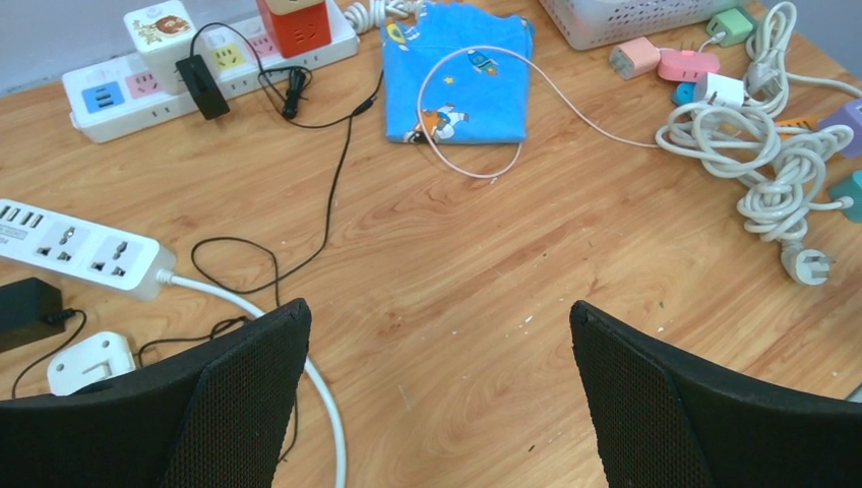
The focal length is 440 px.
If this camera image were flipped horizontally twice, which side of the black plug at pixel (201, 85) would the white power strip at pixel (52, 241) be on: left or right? left
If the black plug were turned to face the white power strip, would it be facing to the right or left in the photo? left
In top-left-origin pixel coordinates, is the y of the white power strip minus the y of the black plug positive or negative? positive
